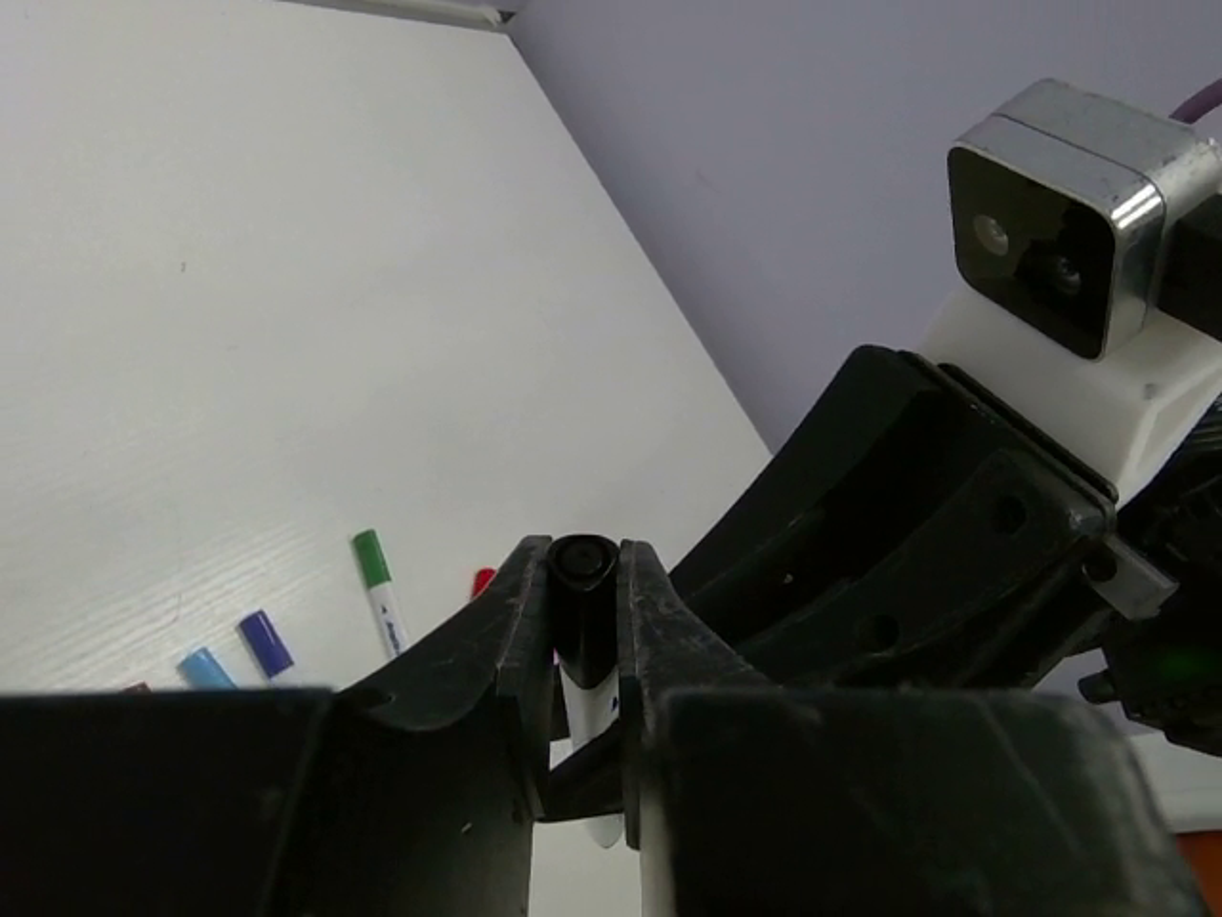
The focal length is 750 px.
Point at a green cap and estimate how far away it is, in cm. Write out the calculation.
Pixel: (367, 545)
Endpoints: (362, 534), (379, 583)
Apparent span = sqrt((379 - 362)^2 + (583 - 534)^2) = 52 px
Physical span: about 2.7 cm
Distance = focal length * physical span / apparent span = 750 * 2.7 / 52 = 38.9 cm
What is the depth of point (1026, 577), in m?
0.134
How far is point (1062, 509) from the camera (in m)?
0.131
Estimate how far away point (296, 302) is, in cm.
43.4
